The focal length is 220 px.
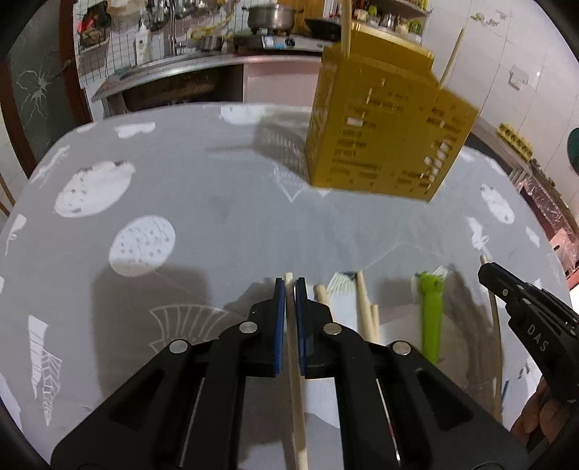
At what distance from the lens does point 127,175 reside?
0.19 meters

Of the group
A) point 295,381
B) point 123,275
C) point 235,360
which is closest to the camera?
point 235,360

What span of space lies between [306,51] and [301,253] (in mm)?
1161

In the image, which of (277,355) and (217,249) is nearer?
(277,355)

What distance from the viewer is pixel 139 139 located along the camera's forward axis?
23.8 cm

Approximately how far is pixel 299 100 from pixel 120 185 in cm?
112.7

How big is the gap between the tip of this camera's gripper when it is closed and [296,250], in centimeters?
4.2

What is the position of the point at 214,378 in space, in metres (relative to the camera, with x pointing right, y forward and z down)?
(-0.020, 0.047, 0.039)

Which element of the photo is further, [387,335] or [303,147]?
[303,147]

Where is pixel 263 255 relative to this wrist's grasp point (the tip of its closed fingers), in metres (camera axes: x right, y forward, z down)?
(-0.018, 0.030, -0.017)

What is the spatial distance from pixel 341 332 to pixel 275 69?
3.585 feet

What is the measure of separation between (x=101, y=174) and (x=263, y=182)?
0.20 metres

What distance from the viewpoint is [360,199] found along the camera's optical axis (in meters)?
0.21

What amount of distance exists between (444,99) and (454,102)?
1.3 centimetres

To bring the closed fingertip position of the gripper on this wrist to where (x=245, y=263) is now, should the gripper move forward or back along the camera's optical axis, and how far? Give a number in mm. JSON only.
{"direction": "forward", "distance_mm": 24}

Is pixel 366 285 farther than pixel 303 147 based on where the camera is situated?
No

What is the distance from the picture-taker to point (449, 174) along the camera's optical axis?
279 mm

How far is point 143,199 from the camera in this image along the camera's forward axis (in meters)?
0.18

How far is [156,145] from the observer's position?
0.23m

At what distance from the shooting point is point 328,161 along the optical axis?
193 millimetres

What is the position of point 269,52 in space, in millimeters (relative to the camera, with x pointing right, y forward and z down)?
(-88, 768, -798)

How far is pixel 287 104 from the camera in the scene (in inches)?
41.12

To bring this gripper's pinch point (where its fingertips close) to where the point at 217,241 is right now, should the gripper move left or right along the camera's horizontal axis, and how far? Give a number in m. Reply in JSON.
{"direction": "left", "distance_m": 0.054}

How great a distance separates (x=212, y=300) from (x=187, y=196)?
3.96 inches

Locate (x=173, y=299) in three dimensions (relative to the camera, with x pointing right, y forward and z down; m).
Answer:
(-0.077, 0.130, 0.046)

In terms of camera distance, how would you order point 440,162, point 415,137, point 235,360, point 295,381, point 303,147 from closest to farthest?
point 235,360, point 295,381, point 415,137, point 440,162, point 303,147

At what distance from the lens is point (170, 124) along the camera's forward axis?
0.866ft
